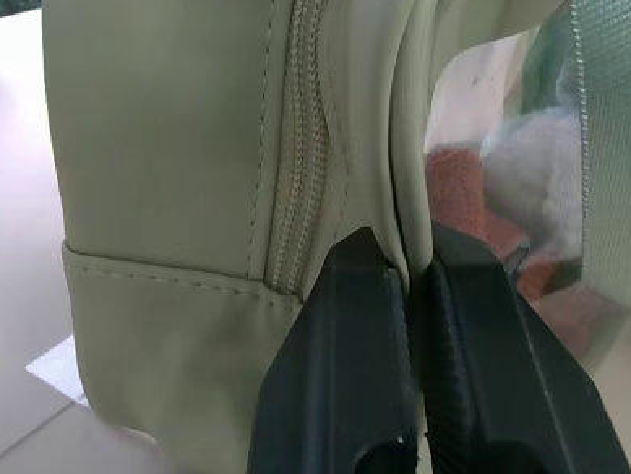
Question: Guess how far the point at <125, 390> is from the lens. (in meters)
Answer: 0.163 m.

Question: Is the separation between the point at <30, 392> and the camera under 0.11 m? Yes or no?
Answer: no

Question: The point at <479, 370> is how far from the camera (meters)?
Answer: Looks like 0.065 m.

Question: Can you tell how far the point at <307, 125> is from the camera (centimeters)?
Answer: It's roughly 11.0 cm from the lens.

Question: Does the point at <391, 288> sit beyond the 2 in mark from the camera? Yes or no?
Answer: yes

